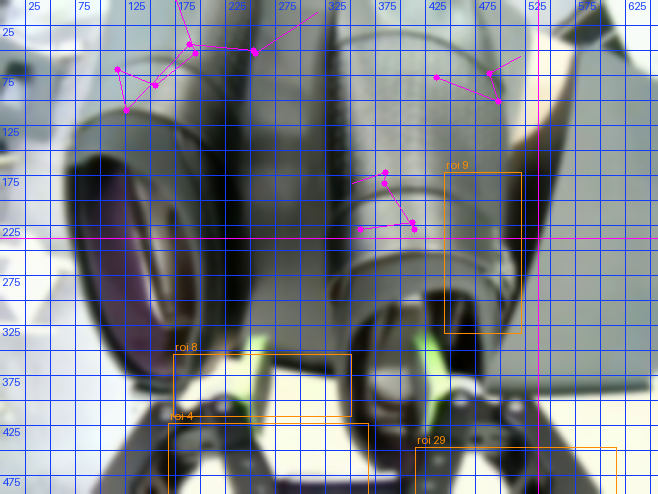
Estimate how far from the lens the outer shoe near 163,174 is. That's 10.8 cm.
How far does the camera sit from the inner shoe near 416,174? Its depth is about 12.4 cm.
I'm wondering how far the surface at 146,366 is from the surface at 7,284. Somewhere around 143.6 cm.
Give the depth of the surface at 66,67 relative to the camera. Depth: 109.8 cm.
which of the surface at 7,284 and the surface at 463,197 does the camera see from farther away the surface at 7,284
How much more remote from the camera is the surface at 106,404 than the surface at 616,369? Just about 100.4 cm.
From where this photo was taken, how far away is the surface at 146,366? Close to 15.2 cm.
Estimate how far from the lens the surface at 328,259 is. About 13.8 cm from the camera.
